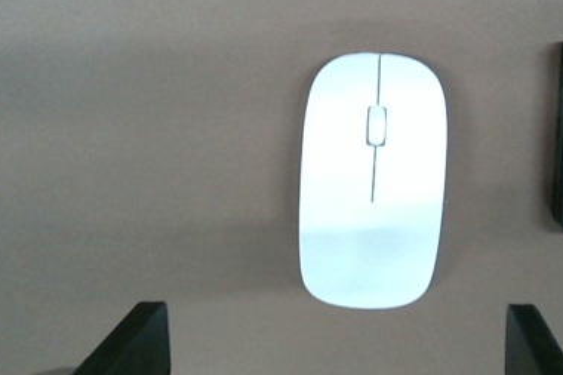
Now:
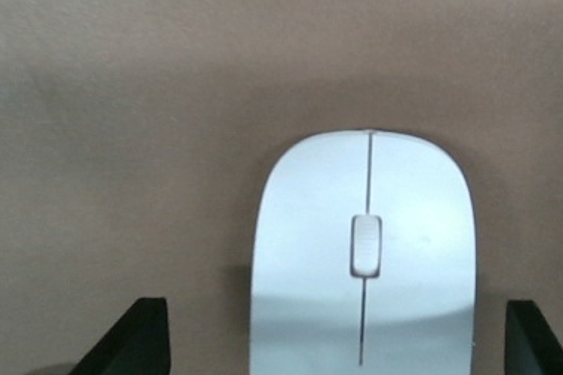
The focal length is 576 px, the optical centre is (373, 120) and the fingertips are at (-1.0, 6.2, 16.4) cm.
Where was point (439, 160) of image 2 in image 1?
[424, 72]
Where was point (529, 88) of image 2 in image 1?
[485, 27]
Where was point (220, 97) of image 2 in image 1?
[277, 31]
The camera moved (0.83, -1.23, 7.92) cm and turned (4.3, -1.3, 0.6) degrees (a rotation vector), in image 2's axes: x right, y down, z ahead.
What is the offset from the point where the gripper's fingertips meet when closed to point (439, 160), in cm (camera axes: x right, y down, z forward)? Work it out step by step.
Match in image 1: (424, 72)
Lens distortion: small
Corrected for the turn = (424, 72) rotated by (-4.3, 1.3, -0.6) degrees = (437, 115)
Shift in y = 115 - 160 = -45 px
Pixels from centre = 115 - 120 = -5 px
Depth = (focal length × move down - pixels from centre × move ahead) / shift = (576 × (-1.23) - (-5) × 7.92) / (-45) = (-708.48 - (-39.6)) / (-45) = -668.88 / (-45) = 14.9 cm
Right of the camera = (x - centre x) × depth / focal length = (439 - 373) × 14.9 / 576 = 1.7 cm
Down from the camera = (y - centre y) × depth / focal length = (160 - 120) × 14.9 / 576 = 1.0 cm
From the fingertips = (right, down, depth) - fingertips = (1.7, 1.0, 14.9) - (-1.0, 6.2, 16.4) = (2.7, -5.2, -1.5) cm
Would the fingertips close on that exact spot? no
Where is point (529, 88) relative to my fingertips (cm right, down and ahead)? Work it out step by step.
Match in image 1: (485, 27)
Lens distortion: small
Corrected for the turn = (485, 27) rotated by (-4.3, 1.3, -0.6) degrees = (497, 69)
Shift in x = 497 - 529 = -32 px
Pixels from centre = 497 - 373 = 124 px
Depth = (focal length × move right - pixels from centre × move ahead) / shift = (576 × 0.83 - 124 × 7.92) / (-32) = (478.08 - 982.08) / (-32) = -504 / (-32) = 15.8 cm
Right of the camera = (x - centre x) × depth / focal length = (529 - 373) × 15.8 / 576 = 4.3 cm
Down from the camera = (y - centre y) × depth / focal length = (88 - 120) × 15.8 / 576 = -0.9 cm
From the fingertips = (right, down, depth) - fingertips = (4.3, -0.9, 15.8) - (-1.0, 6.2, 16.4) = (5.3, -7.1, -0.6) cm
Would the fingertips close on that exact spot? no
